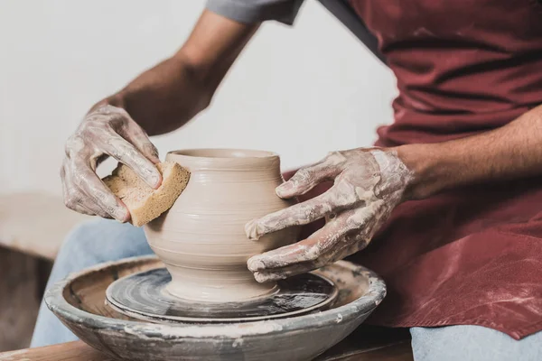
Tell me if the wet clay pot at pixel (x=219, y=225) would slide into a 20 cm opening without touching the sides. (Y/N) Y
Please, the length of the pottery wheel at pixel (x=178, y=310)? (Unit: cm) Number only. 22.4
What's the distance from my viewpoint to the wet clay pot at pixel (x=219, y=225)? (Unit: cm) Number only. 95.0
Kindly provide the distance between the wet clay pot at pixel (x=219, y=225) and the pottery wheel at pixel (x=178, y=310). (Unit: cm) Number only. 9.0
